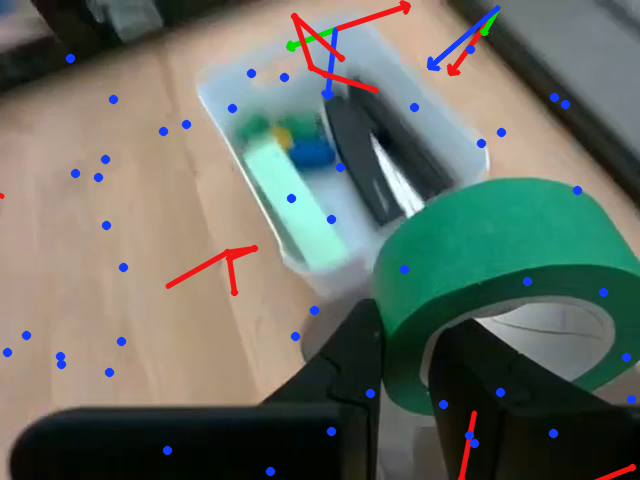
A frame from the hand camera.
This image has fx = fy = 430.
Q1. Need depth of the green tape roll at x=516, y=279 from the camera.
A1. 7.6 centimeters

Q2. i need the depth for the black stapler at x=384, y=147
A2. 33.3 centimeters

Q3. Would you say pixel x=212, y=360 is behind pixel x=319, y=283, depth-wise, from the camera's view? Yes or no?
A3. yes

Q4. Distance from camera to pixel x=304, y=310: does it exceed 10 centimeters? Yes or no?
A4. yes

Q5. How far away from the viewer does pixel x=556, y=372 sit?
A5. 11.0 centimeters

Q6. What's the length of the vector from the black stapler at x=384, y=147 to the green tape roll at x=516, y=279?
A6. 26.9 centimeters

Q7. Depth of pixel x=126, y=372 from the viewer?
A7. 32.0 centimeters

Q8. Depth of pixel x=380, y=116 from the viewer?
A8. 33.8 centimeters

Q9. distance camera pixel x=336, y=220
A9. 33.7 centimeters

